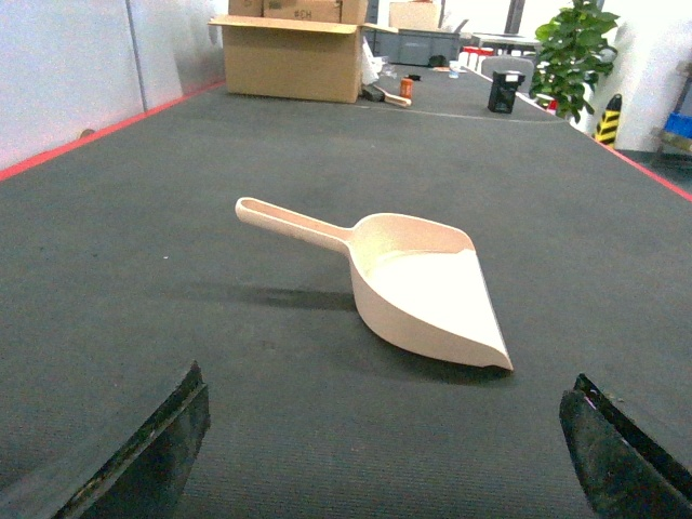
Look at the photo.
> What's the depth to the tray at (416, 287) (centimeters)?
51.2
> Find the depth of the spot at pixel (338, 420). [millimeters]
350
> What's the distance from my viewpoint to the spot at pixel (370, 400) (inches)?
14.5
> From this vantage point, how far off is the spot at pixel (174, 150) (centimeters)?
93.1
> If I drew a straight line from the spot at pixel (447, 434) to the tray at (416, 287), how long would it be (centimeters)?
20.1
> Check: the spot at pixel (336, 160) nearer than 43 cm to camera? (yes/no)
no
